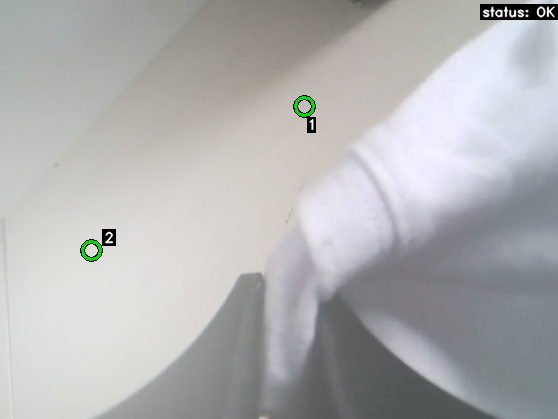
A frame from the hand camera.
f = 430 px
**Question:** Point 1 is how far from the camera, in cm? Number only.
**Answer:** 39.1

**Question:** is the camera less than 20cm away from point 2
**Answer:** no

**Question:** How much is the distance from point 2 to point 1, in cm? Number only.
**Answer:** 28.8

